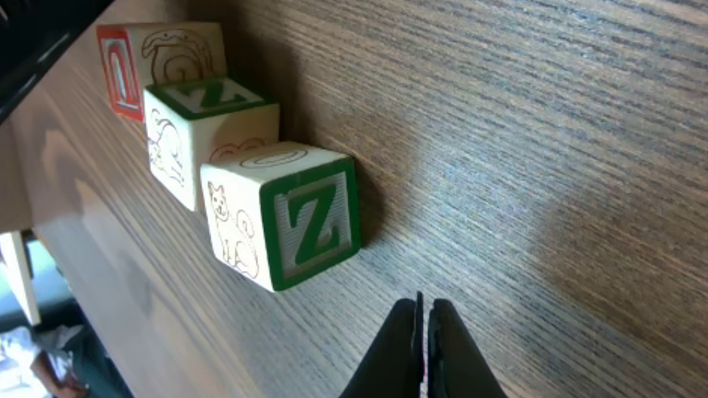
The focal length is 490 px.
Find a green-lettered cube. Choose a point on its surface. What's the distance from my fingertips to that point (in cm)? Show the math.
Where the fingertips would meet: at (423, 321), depth ≈ 9.5 cm
Green-lettered cube: at (280, 189), depth ≈ 12.0 cm
Forward = object depth − fingertip depth = 12.0 − 9.5 = 2.5 cm
Right of the fingertips ≈ -3.5 cm
Down from the fingertips ≈ -2.3 cm
Distance = √(forward² + right² + down²) = √(2.5² + (-3.5)² + (-2.3)²) = 4.9 cm
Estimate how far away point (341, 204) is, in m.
0.133
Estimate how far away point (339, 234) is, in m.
0.134
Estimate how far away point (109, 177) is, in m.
0.300
